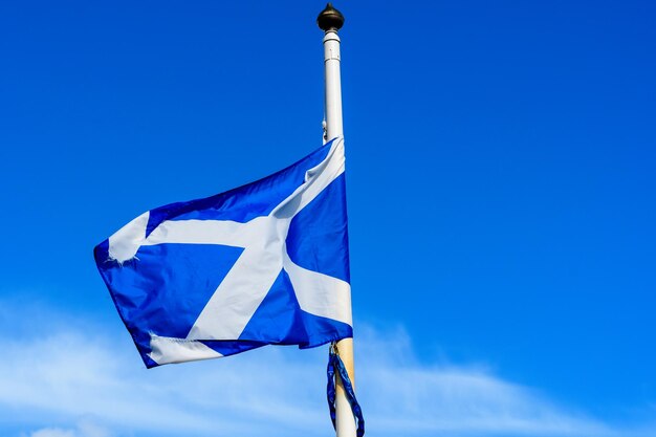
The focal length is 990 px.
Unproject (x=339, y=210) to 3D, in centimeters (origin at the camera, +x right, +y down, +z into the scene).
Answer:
(15, -11, 1345)

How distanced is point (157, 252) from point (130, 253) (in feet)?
1.17

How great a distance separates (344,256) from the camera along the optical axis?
42.9ft

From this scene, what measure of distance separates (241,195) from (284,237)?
855 mm

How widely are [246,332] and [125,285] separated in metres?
1.73

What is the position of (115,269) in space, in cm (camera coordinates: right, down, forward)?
(-276, 67, 1291)

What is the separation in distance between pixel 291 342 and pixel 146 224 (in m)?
2.54

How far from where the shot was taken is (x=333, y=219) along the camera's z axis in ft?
43.9

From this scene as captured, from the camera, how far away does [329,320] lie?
12.5 m

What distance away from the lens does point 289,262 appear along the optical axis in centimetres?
1309

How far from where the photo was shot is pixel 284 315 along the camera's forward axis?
12609 millimetres

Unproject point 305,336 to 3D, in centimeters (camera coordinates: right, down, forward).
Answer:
(-28, 149, 1249)

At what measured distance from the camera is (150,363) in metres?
12.3

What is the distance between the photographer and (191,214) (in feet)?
44.0

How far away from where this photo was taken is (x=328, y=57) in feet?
46.3

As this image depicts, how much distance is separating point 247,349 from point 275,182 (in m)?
2.41

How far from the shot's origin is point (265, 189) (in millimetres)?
13508

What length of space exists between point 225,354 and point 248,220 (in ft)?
6.36
